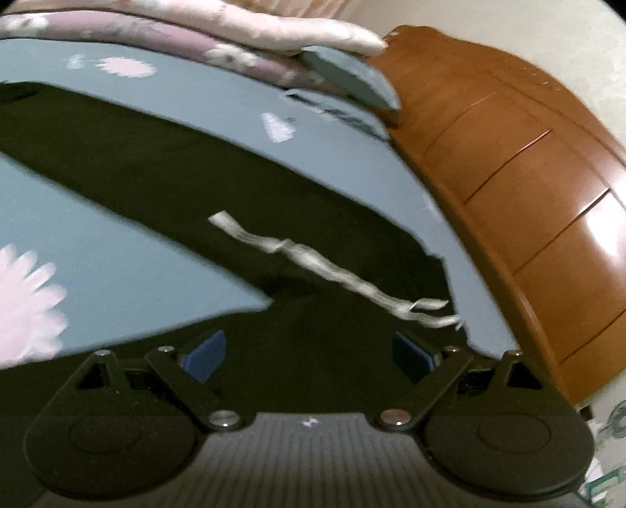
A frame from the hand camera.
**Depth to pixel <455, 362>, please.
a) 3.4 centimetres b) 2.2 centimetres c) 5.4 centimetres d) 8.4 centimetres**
d

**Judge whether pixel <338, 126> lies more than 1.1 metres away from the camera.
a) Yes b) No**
b

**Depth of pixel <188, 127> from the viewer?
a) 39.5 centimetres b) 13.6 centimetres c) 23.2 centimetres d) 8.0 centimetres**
a

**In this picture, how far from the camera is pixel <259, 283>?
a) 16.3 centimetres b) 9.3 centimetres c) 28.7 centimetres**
c

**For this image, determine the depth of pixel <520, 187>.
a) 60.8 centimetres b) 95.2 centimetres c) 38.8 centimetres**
a

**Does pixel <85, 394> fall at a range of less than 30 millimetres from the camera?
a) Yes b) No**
b

